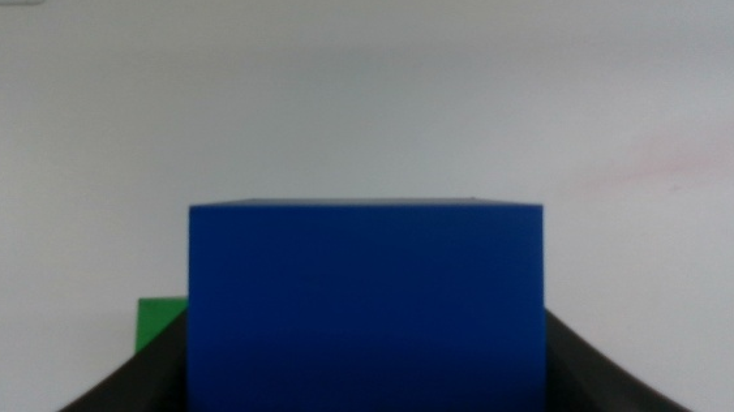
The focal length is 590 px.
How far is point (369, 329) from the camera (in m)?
0.085
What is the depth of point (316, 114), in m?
0.342
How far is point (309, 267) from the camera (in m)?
0.085
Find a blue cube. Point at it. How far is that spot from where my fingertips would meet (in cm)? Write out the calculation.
Where the fingertips would meet: pixel (367, 339), depth ≈ 11.9 cm
Blue cube: pixel (364, 309), depth ≈ 8.5 cm
Forward = object depth − fingertip depth = 8.5 − 11.9 = -3.4 cm
Right of the fingertips ≈ -0.3 cm
Down from the fingertips ≈ -1.3 cm
Total distance = √(forward² + right² + down²) = √((-3.4)² + (-0.3)² + (-1.3)²) = 3.7 cm
